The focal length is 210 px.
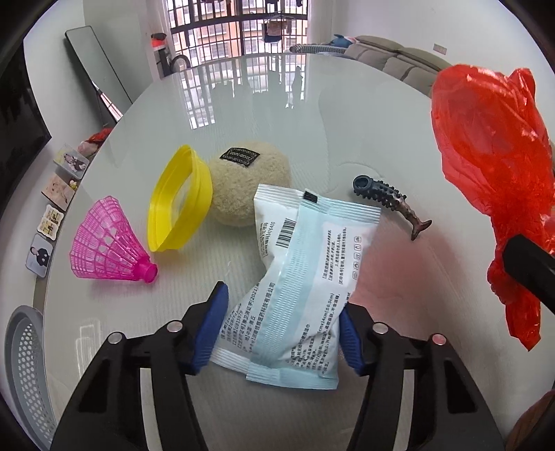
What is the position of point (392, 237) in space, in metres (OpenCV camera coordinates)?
(0.090, 0.004, 0.149)

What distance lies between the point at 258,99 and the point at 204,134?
0.13m

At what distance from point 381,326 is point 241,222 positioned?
0.324ft

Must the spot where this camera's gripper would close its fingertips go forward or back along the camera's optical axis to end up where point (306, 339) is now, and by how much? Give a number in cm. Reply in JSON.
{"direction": "back", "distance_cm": 4.3}

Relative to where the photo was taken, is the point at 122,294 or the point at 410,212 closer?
the point at 122,294

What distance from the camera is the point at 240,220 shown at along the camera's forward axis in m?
0.13

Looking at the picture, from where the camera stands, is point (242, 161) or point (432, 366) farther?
point (242, 161)

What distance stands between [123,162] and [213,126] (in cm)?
13.4

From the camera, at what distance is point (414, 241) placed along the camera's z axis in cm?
14.5

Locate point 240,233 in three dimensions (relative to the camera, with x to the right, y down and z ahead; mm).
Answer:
(-26, 1, 153)

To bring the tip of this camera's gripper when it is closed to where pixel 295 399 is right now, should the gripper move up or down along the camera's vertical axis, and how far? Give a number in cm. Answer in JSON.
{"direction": "down", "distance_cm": 5.6}

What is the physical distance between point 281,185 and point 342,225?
4.6cm

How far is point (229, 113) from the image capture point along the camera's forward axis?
274 millimetres

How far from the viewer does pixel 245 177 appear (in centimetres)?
12.4

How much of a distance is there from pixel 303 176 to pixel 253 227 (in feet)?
0.23

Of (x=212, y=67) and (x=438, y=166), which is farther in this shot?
(x=212, y=67)

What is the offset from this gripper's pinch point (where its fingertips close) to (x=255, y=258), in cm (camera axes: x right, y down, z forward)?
(-1.4, -1.7, 1.1)

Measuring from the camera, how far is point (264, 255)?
0.10 m

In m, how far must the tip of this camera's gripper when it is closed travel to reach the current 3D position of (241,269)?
0.03

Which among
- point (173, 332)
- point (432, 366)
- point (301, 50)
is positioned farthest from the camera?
point (301, 50)

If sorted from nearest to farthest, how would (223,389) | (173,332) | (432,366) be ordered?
(432,366)
(173,332)
(223,389)

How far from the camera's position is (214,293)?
9.7 centimetres

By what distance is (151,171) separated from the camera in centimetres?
20.3

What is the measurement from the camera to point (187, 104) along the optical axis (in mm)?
319

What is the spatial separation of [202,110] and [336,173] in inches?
9.80

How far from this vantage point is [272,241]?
0.10m

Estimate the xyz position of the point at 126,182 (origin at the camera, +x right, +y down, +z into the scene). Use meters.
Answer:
(-0.173, -0.057, 0.196)
